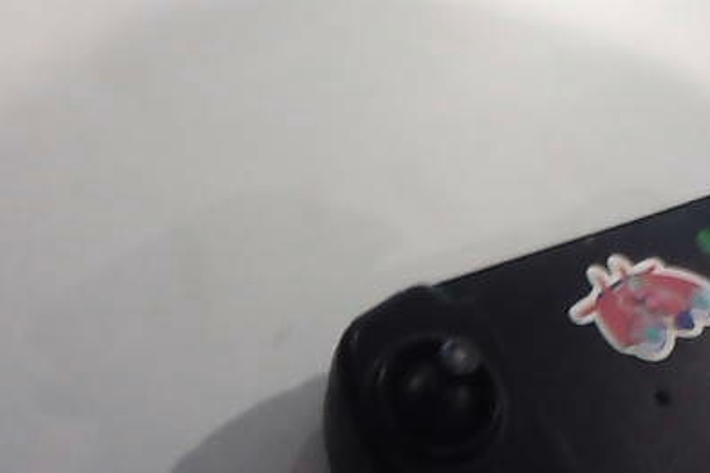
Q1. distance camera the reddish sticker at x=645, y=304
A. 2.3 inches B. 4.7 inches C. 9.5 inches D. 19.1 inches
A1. C.

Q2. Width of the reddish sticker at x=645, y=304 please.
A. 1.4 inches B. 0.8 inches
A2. A.

